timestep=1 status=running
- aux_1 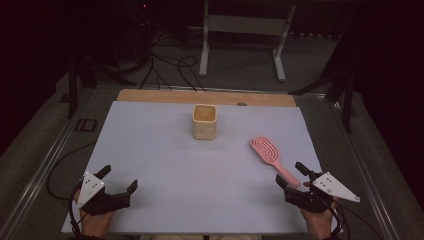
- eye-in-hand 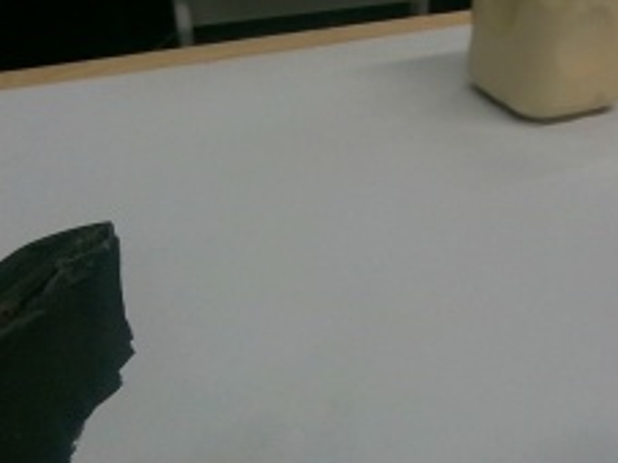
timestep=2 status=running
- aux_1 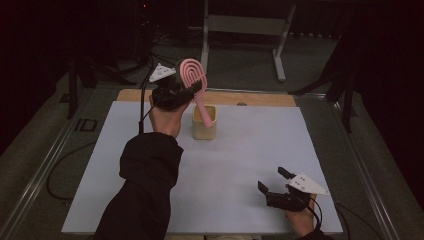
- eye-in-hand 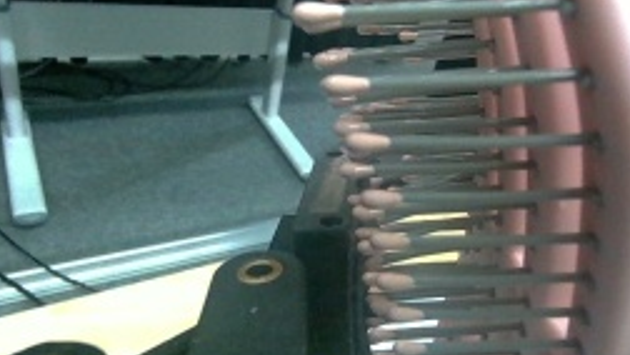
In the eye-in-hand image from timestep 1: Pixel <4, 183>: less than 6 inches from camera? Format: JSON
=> {"result": false}
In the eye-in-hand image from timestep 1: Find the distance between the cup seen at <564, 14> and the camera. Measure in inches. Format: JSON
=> {"result_in": 11.9}
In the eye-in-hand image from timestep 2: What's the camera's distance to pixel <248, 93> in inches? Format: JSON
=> {"result_in": 81.5}
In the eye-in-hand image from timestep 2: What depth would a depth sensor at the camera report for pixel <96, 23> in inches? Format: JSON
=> {"result_in": 60.9}
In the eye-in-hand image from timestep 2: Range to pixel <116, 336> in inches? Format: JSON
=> {"result_in": 16.9}
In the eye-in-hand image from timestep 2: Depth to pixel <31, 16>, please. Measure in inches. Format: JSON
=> {"result_in": 57.7}
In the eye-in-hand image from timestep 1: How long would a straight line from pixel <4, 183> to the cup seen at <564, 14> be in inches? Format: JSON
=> {"result_in": 11.9}
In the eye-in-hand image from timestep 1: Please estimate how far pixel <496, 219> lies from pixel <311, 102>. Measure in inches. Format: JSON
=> {"result_in": 6.3}
